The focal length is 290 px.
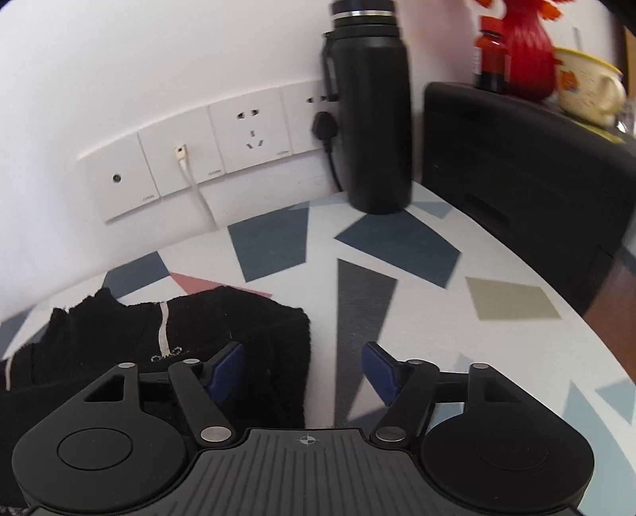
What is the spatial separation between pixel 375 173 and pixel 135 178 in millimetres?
277

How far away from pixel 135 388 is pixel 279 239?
0.263m

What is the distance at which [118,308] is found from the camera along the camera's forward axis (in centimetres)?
25.7

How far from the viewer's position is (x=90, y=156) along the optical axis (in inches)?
10.21

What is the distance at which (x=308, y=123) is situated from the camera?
33.0cm

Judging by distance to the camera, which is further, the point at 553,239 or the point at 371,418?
the point at 553,239

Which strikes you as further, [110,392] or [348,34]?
[348,34]

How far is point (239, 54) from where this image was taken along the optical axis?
0.259 meters

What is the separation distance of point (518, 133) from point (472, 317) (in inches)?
7.44

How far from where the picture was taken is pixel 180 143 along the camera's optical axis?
29.4 centimetres

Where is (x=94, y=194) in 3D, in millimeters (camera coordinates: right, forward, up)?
(-257, 286, 96)

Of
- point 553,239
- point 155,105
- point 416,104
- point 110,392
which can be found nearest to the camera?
point 110,392

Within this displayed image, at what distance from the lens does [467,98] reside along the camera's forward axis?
0.253 metres

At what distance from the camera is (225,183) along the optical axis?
343 mm

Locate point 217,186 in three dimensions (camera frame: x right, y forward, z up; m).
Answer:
(-0.107, 0.341, 0.105)

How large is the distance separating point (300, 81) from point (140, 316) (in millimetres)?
310

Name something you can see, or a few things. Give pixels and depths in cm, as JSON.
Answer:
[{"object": "flask", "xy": [371, 106], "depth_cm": 25.6}, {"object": "cabinet", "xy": [529, 166], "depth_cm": 21.4}]

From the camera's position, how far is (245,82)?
28.1cm
